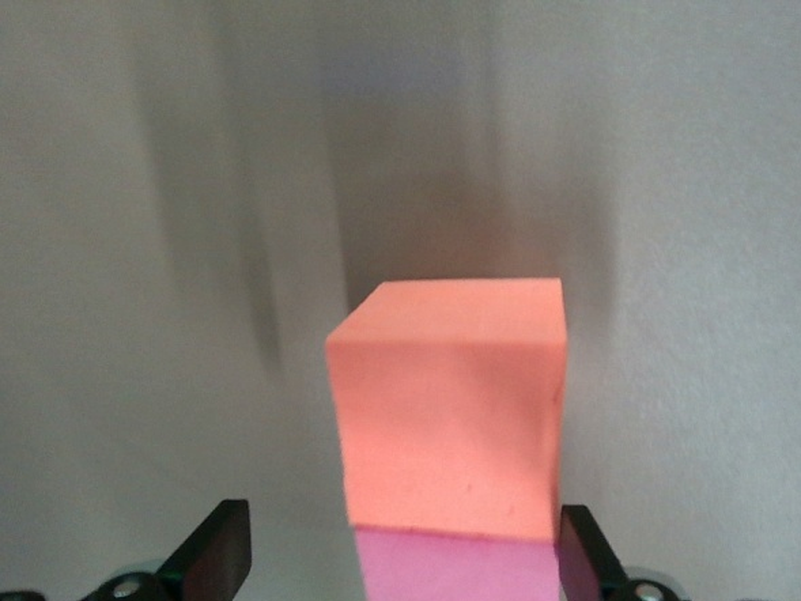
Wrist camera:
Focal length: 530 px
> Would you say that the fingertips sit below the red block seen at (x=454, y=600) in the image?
no
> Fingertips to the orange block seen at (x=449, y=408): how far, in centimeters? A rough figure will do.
6 centimeters
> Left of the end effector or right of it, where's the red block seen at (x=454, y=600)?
right
